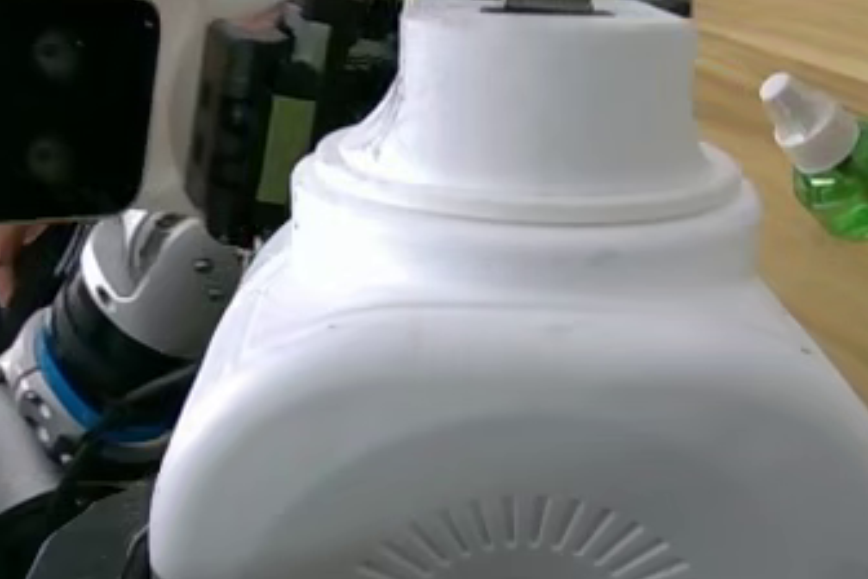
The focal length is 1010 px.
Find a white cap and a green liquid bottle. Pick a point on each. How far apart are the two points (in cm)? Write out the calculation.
White cap: pixel (817, 133), depth ≈ 38.3 cm
Green liquid bottle: pixel (858, 182), depth ≈ 39.3 cm
Gap in the image plane ≈ 2.6 cm
Depth gap = 39.3 − 38.3 = 1.0 cm
Total distance = √(gap in the image plane² + depth gap²) = √(2.6² + 1.0²) = 2.8 cm
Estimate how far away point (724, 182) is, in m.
0.074
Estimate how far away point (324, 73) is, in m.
0.178
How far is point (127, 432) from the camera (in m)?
0.333
